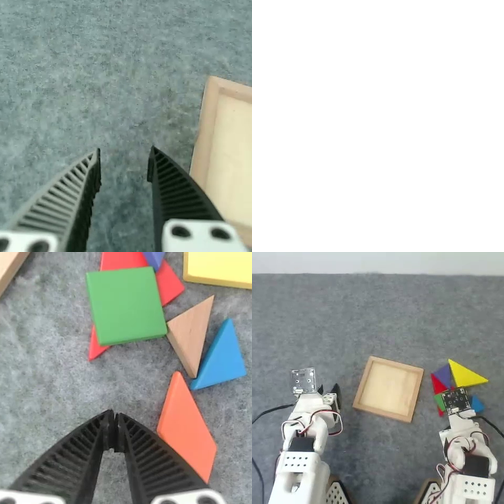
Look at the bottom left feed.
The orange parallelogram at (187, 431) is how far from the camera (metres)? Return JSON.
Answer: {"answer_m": 0.132}
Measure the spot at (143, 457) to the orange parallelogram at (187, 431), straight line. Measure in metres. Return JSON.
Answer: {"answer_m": 0.043}
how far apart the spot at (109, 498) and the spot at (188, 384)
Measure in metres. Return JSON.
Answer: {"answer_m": 0.077}
